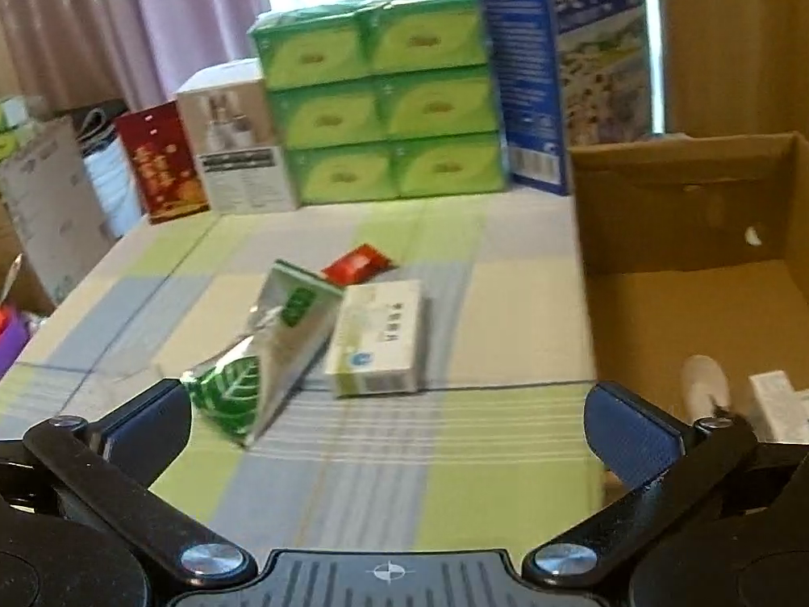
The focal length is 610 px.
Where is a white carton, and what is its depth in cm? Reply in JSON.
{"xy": [373, 357], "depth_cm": 47.3}
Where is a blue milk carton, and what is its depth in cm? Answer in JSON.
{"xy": [561, 11], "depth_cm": 59.2}
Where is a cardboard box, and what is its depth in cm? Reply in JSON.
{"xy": [736, 252], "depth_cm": 49.5}
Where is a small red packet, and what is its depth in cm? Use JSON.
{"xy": [364, 262], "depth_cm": 61.4}
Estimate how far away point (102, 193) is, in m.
1.607
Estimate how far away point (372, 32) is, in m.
0.642
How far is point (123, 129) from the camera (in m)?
0.756
